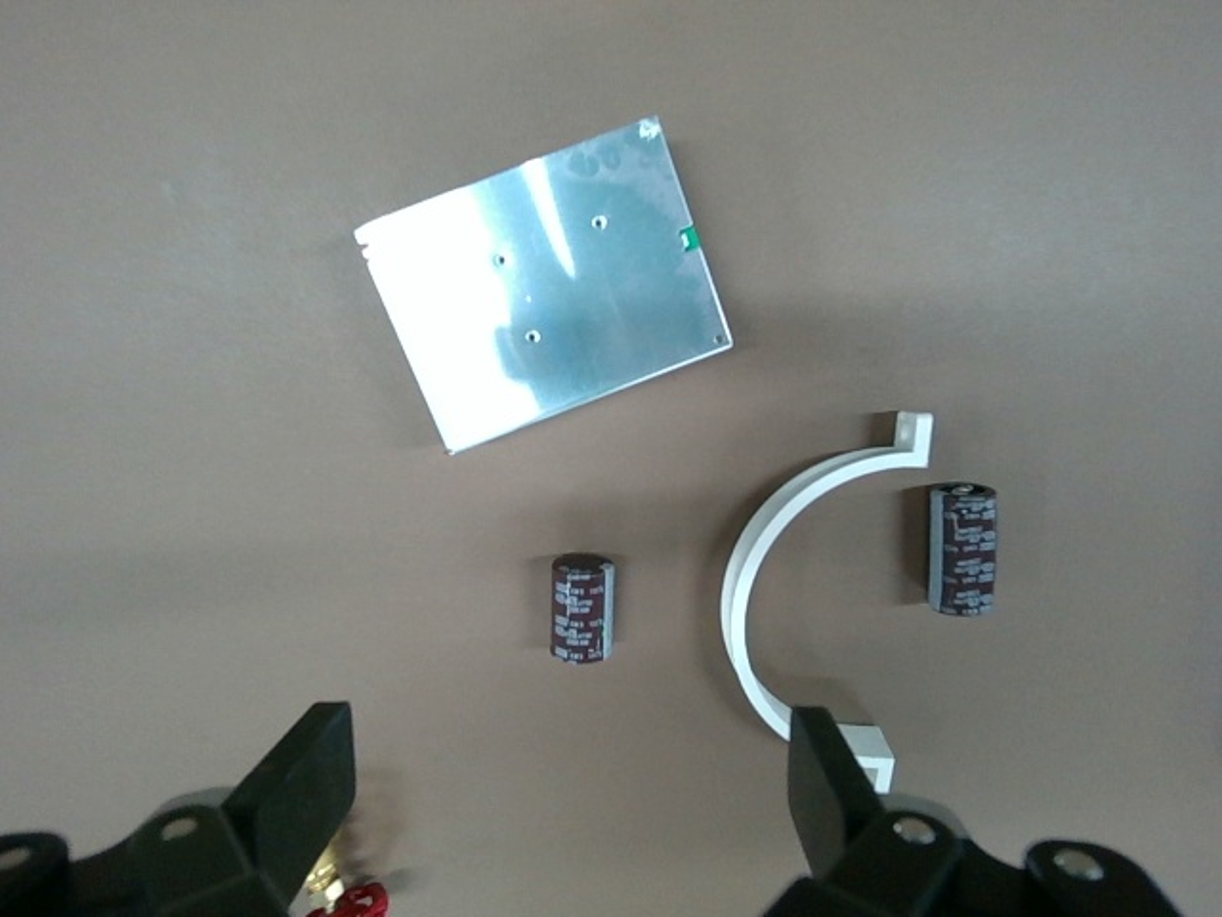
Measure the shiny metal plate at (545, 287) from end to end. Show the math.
Actual size ≈ 12.9 cm
Edge pixels: (401, 341), (694, 230)
Size in pixels = √((694 - 401)² + (341 - 230)²) = 313 px
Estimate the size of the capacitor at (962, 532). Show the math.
Actual size ≈ 6.6 cm
Edge pixels: (962, 482), (962, 616)
Size in pixels = 616 - 482 = 134 px
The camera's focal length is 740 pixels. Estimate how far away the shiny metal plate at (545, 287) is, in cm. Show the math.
Distance from the camera = focal length · actual size / size in pixels = 740 · 12.9 / 313 = 30.5 cm
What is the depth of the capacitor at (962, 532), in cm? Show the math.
Distance from the camera = focal length · actual size / size in pixels = 740 · 6.6 / 134 = 36.4 cm
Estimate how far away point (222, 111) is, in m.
0.317
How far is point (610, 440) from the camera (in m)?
0.360
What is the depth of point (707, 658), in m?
0.387
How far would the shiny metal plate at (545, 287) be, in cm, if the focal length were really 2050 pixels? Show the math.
Distance from the camera = focal length · actual size / size in pixels = 2050 · 12.9 / 313 = 84.5 cm
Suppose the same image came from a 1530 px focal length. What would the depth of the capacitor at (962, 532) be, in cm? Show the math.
Distance from the camera = focal length · actual size / size in pixels = 1530 · 6.6 / 134 = 75.4 cm
